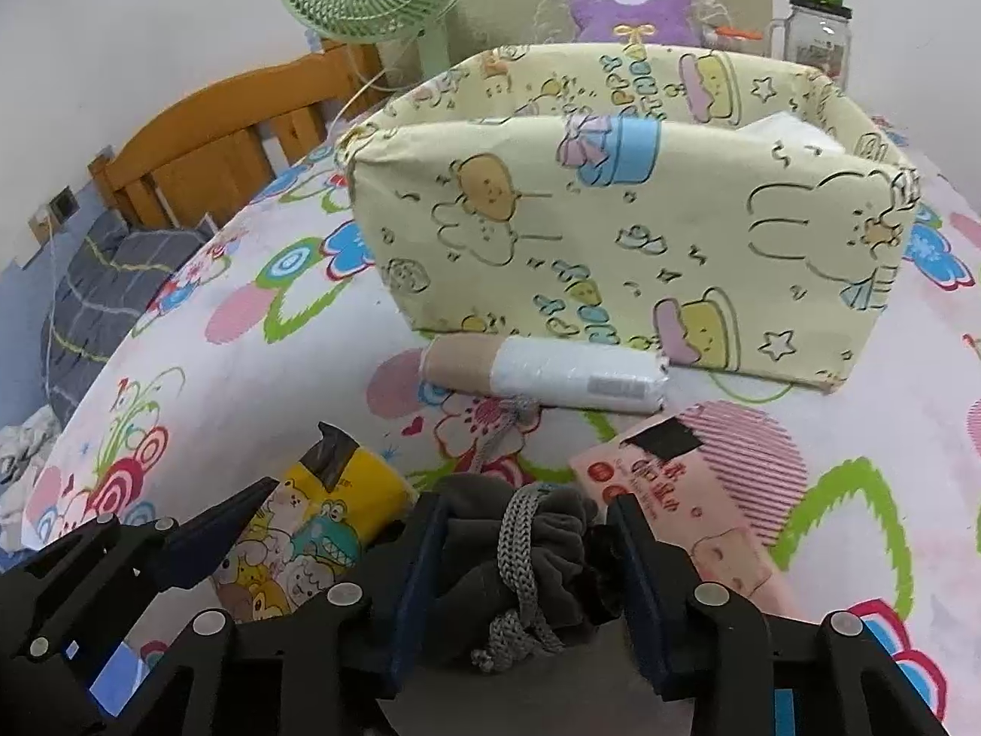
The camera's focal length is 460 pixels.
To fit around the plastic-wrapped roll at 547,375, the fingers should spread 2.5 cm.
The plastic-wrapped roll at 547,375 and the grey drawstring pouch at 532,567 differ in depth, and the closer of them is the grey drawstring pouch.
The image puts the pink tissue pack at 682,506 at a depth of 13.2 cm.
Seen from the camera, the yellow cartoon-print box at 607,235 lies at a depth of 13.6 cm.
